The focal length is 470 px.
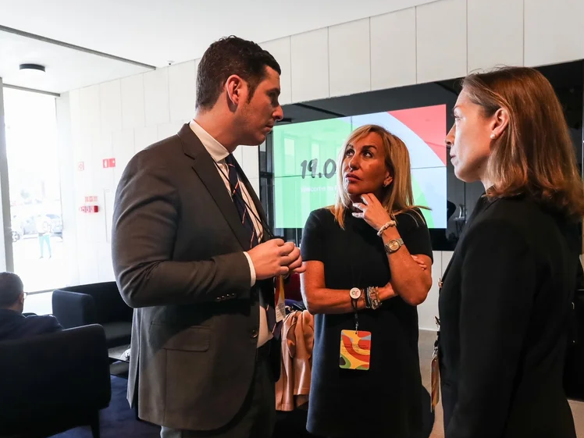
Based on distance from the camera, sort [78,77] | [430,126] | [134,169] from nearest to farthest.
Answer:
[134,169] → [430,126] → [78,77]

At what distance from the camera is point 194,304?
3.93 feet

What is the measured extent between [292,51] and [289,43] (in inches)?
4.3

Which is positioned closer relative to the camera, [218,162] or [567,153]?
[567,153]

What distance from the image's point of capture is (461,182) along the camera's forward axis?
14.0ft

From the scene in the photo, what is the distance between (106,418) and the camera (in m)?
3.29

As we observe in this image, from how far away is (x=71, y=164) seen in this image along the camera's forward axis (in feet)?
26.0

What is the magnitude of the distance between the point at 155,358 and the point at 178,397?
0.11 meters

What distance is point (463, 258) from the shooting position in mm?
930

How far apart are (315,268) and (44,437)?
72.3 inches

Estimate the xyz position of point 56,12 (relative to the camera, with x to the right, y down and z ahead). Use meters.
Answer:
(-2.28, -2.01, 4.68)

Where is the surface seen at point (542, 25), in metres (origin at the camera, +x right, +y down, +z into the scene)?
(2.15, -1.66, 3.87)

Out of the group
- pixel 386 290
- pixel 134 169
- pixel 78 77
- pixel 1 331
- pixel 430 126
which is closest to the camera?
pixel 134 169

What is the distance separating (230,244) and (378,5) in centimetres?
405

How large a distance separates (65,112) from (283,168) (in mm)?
4465

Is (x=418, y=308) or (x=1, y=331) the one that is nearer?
(x=1, y=331)

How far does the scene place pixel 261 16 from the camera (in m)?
4.82

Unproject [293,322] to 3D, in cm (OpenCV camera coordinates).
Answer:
(1, 55, 251)

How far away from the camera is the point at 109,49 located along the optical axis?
5.85 m

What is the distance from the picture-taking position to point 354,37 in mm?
4925

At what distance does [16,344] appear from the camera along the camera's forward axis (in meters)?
2.32

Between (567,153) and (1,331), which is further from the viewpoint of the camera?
(1,331)

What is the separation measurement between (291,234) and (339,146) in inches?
48.6
